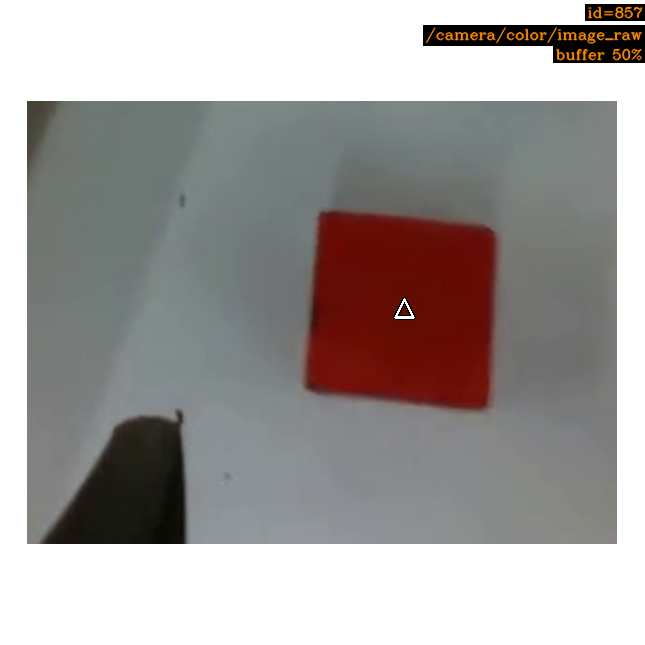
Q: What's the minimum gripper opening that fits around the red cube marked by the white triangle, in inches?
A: 1.9 inches
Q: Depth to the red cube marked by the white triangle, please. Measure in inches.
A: 12.2 inches
